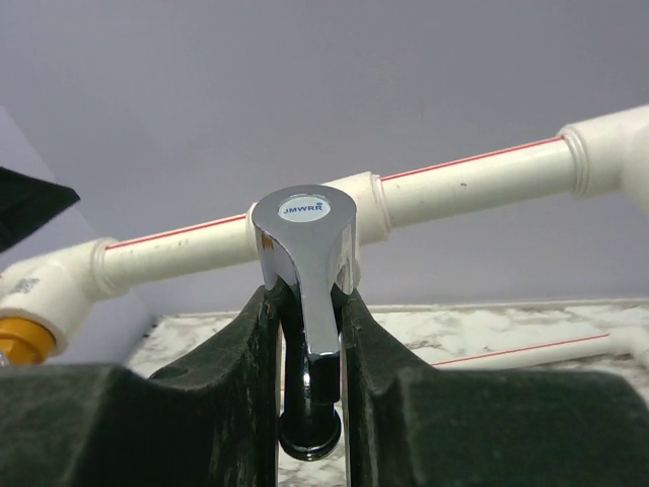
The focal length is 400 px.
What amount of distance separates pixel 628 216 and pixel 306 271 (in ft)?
1.806

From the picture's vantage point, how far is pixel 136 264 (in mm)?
187

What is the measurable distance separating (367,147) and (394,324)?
28.8cm

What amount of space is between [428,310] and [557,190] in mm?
511

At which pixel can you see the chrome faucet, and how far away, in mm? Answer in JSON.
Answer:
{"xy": [305, 233], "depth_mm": 116}

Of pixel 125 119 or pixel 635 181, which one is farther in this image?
pixel 125 119

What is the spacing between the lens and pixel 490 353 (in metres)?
0.549

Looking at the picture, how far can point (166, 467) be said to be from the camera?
0.165 ft

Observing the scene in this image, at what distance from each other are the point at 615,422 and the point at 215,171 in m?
0.637

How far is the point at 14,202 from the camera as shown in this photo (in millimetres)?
285

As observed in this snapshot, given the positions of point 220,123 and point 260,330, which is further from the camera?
point 220,123

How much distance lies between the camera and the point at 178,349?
0.744 metres

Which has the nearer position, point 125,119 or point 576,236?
point 576,236

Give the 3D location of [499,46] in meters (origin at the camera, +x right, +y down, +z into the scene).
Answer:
(0.186, -0.217, 0.427)

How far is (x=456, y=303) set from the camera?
2.120ft

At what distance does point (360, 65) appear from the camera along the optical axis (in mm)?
475

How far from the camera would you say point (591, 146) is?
15.3 centimetres

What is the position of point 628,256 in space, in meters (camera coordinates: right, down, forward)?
(0.404, 0.013, 0.528)

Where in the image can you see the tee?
(357,208)
